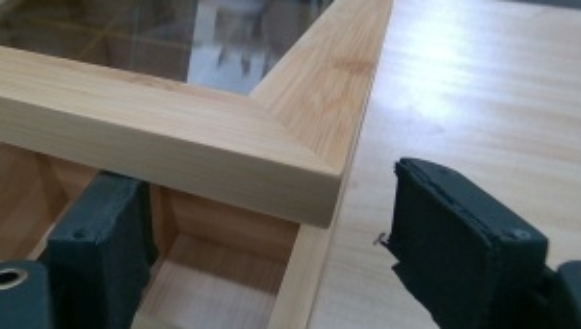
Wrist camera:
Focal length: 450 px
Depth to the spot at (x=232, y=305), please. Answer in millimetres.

219 mm

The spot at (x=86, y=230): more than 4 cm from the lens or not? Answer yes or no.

Yes

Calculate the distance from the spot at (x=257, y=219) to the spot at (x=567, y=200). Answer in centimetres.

18.2 cm

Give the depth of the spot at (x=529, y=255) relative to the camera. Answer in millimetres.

72 mm

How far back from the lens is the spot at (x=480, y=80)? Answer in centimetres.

34.6 cm

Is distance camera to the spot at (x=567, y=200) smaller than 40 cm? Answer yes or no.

Yes

